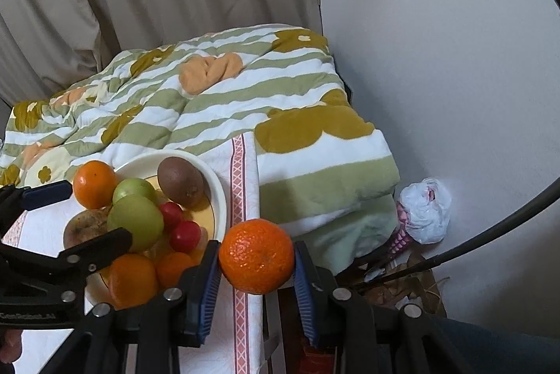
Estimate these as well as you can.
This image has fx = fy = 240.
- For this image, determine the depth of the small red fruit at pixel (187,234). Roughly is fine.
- Approximately 22 centimetres.
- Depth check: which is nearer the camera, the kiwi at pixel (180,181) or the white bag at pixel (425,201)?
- The kiwi, I think.
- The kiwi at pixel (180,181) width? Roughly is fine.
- 4 centimetres
